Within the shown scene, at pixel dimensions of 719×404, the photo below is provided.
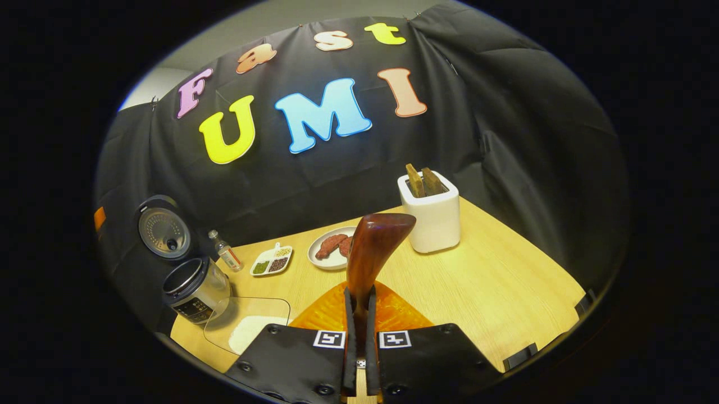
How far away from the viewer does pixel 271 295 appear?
0.389m

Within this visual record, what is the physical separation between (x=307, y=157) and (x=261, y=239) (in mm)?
506

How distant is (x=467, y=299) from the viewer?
0.795ft

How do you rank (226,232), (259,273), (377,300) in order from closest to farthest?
(377,300), (259,273), (226,232)

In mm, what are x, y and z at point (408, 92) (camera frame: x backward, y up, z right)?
(-648, 582, 214)

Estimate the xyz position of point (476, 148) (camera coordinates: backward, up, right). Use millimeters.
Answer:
(-703, 311, 553)

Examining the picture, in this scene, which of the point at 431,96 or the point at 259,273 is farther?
the point at 431,96

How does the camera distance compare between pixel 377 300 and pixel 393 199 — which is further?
pixel 393 199

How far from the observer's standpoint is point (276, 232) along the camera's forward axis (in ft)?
2.581

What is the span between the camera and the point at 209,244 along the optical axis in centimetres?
73.4

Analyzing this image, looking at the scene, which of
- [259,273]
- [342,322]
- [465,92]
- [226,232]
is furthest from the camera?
[226,232]

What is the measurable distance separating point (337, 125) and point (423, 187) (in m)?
0.507

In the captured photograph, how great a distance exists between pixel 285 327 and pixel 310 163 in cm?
72.2

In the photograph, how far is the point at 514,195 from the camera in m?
0.546

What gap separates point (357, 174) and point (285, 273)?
516 mm

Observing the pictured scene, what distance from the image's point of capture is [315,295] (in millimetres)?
369

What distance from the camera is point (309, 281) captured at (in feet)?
1.393

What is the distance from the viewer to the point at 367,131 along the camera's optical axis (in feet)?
2.284

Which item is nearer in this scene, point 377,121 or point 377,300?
point 377,300

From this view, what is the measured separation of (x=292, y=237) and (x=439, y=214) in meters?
0.588

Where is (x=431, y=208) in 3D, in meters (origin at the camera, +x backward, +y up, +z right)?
(-0.332, -0.007, 0.136)

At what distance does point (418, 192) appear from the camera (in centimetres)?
35.4

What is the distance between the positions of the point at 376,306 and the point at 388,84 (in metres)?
0.877
